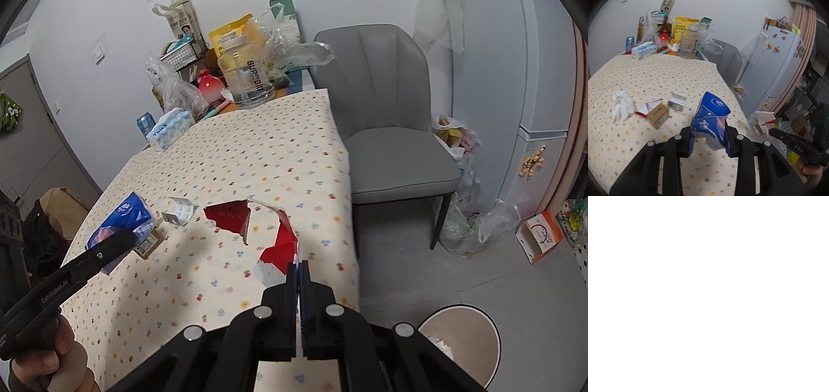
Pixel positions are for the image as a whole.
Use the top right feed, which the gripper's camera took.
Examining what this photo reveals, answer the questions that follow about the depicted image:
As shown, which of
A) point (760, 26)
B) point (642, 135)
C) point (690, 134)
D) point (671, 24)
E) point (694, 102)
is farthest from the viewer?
point (760, 26)

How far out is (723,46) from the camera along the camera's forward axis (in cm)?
91.9

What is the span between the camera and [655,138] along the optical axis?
14.8 centimetres

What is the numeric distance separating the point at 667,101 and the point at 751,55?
4.109ft

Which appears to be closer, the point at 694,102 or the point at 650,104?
the point at 650,104

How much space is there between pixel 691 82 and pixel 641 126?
0.759 feet

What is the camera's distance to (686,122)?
20.4 centimetres

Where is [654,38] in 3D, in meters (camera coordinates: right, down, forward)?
(-0.381, -0.406, 0.468)

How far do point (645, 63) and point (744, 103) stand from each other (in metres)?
1.252

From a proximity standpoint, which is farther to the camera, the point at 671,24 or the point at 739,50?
the point at 739,50

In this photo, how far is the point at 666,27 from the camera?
618 mm

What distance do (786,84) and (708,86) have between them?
1.185 metres

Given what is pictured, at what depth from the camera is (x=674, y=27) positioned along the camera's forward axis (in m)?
0.561

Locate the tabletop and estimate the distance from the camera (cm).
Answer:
[663,78], 30.3 cm

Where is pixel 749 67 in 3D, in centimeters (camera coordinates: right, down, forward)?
(57.3, -40.5, 116.8)

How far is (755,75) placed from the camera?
1.080m

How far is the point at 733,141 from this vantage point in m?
0.073

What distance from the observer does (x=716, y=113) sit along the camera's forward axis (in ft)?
0.306
